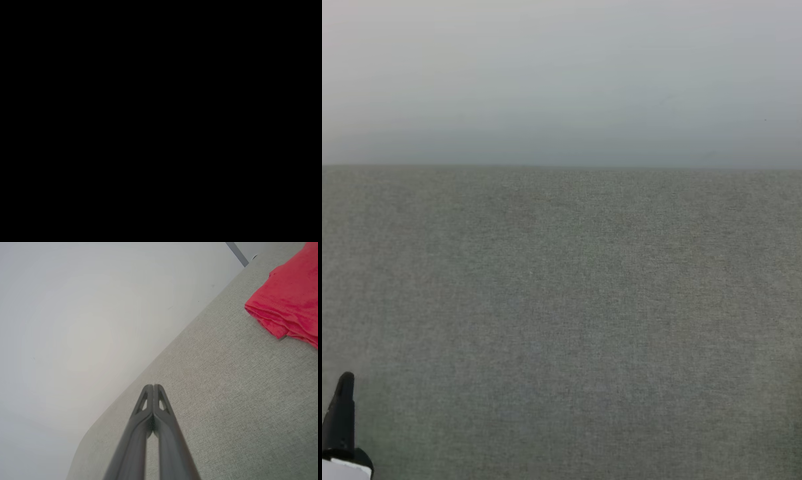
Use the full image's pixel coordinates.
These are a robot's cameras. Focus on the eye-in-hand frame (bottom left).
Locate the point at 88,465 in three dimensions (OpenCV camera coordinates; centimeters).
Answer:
(-18.7, 27.9, 40.3)

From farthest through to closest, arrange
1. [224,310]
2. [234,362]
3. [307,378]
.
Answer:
[224,310], [234,362], [307,378]

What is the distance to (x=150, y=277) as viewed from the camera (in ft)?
1.783

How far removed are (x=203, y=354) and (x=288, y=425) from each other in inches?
6.70

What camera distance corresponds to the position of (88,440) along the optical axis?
1.750 ft

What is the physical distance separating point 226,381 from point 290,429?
0.089 m

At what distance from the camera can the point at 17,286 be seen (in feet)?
1.558

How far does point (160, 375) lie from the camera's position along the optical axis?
1.240 feet

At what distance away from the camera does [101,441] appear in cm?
42.8

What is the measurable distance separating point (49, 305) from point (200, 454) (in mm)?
588

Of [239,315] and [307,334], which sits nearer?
[307,334]

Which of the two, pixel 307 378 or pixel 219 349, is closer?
pixel 307 378

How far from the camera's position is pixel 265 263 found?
31.9 cm

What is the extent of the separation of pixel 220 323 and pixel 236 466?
0.773 feet

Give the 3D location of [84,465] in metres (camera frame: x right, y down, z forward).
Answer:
(-0.214, 0.298, 0.433)

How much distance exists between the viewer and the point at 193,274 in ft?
1.825

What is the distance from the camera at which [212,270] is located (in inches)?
21.95

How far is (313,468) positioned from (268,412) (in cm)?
5.4

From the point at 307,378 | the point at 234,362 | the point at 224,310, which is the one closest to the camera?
the point at 307,378

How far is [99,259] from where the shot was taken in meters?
0.497

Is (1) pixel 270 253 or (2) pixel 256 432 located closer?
(2) pixel 256 432

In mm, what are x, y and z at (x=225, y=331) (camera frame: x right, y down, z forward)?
(111, -50, 284)

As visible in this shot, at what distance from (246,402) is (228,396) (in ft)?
0.076
